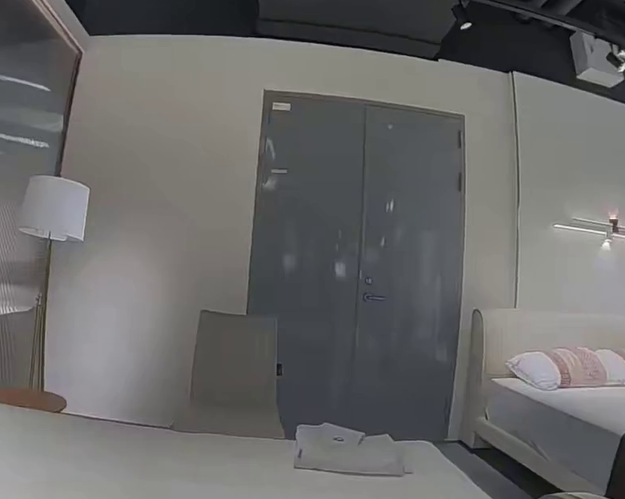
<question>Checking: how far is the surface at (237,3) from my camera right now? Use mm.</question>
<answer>Looks like 3078 mm.</answer>
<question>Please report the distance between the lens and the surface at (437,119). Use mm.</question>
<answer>Depth: 3182 mm.</answer>
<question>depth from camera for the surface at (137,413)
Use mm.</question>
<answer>Roughly 2665 mm.</answer>
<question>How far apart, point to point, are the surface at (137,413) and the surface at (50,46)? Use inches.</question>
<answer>Somewhere around 98 in.</answer>
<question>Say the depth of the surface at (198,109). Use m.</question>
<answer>About 2.97 m from the camera.</answer>
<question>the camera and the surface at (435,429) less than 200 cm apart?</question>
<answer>no</answer>
